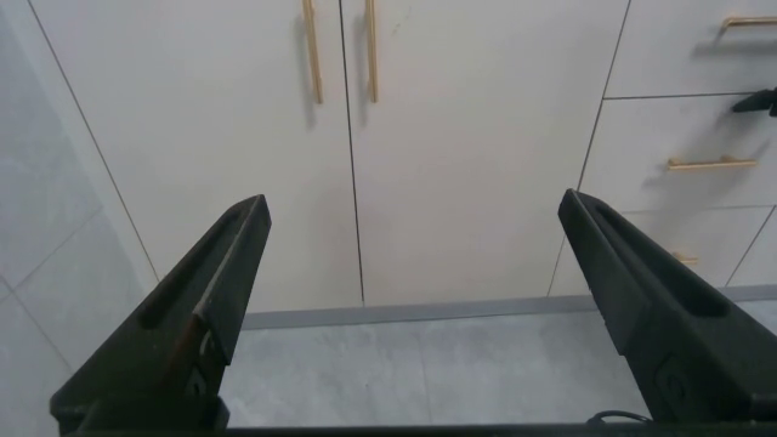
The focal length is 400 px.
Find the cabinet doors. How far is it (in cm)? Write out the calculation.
Position in the image: (340, 146)
Opposite edges: (104, 160), (348, 142)
Apparent size = √((348 − 104)² + (160 − 142)²) = 245 px
True size ≈ 38.9 cm
Distance = focal length × true size ÷ apparent size = 400 × 38.9 ÷ 245 = 63.5 cm
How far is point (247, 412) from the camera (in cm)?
83.7
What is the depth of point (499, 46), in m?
0.573
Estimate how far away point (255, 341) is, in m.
0.966
